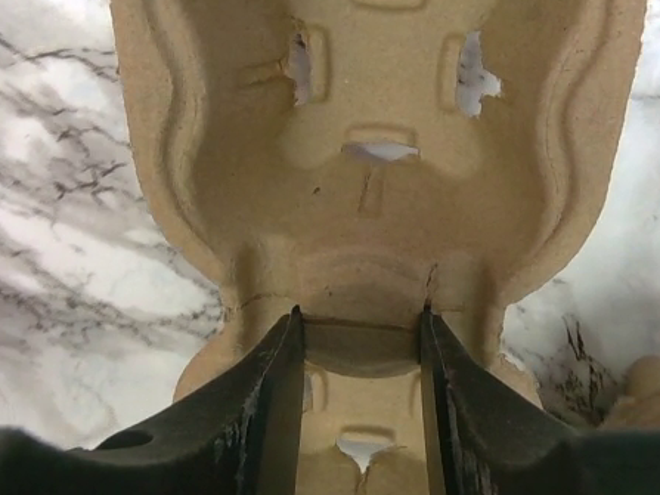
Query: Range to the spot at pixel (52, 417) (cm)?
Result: 24.2
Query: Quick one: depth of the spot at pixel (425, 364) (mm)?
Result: 134
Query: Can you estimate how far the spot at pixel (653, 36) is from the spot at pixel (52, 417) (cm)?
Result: 25.6
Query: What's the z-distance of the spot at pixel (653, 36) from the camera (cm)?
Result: 16.0
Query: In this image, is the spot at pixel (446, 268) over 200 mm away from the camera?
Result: no
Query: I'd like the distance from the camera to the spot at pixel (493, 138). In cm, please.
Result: 14.0
